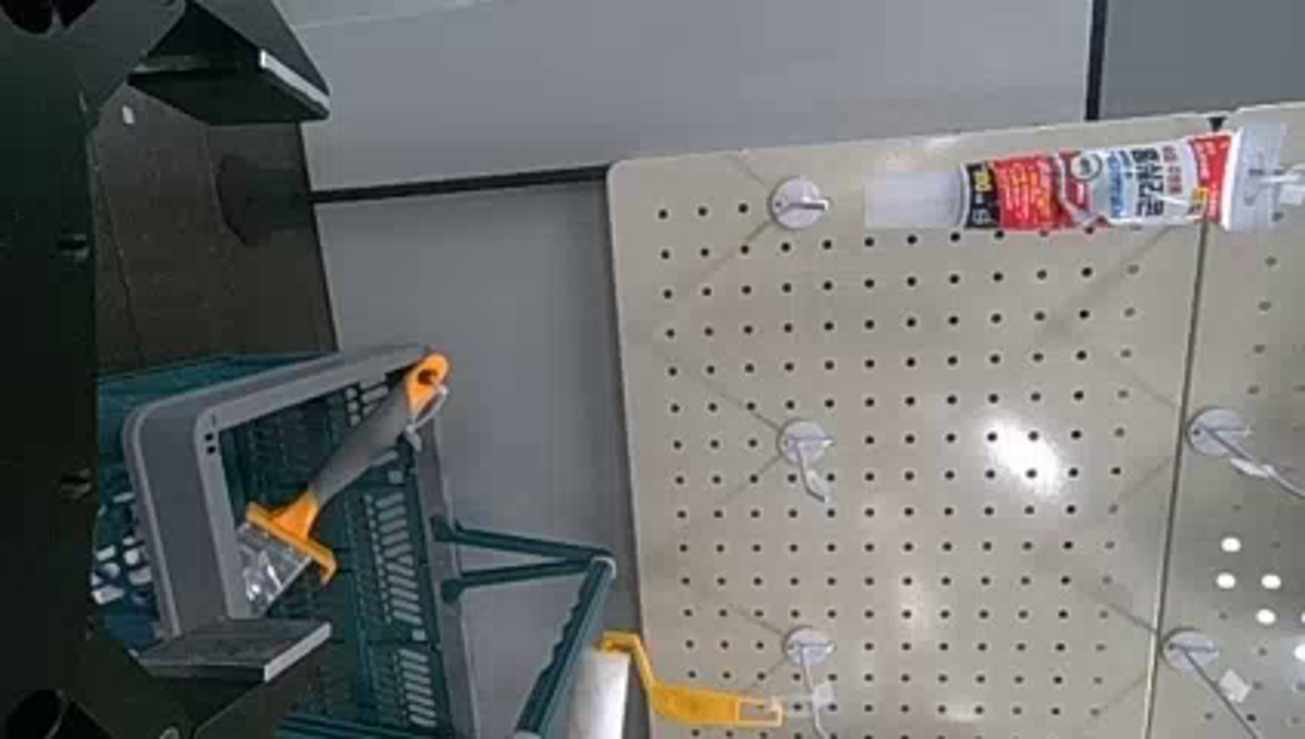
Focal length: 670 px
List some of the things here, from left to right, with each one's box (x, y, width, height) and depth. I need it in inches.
- paint roller: [569, 631, 216, 108]; 18.9 in
- beige pegboard: [609, 117, 598, 622]; 19.3 in
- metal pegboard hook: [769, 179, 62, 52]; 18.3 in
- metal pegboard hook: [779, 422, 55, 83]; 19.7 in
- metal pegboard hook: [785, 628, 49, 111]; 21.1 in
- caulk tube: [865, 126, 425, 105]; 13.5 in
- beige pegboard: [1154, 105, 151, 634]; 18.8 in
- metal pegboard hook: [1163, 628, 99, 111]; 19.6 in
- metal pegboard hook: [1188, 410, 117, 89]; 18.1 in
- metal pegboard hook: [1222, 123, 83, 108]; 13.6 in

